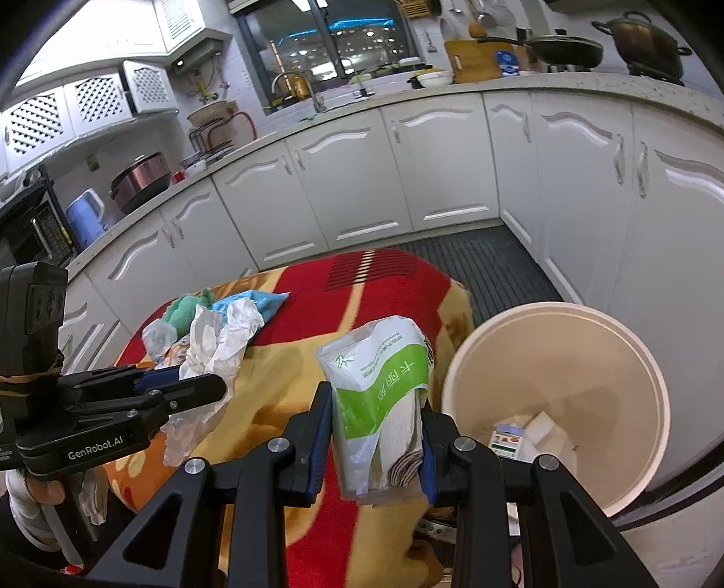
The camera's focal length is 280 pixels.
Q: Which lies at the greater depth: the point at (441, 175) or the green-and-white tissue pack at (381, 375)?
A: point at (441, 175)
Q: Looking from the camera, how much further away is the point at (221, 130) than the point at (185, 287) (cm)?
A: 54.9
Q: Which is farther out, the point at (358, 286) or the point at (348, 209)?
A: point at (348, 209)
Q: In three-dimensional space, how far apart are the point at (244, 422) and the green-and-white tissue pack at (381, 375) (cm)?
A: 17.5
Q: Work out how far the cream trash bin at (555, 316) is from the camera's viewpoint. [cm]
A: 29.4
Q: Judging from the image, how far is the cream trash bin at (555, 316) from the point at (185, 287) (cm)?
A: 120.4
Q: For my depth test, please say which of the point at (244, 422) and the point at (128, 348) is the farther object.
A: point at (128, 348)
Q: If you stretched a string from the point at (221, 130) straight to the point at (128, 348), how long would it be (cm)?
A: 176.5
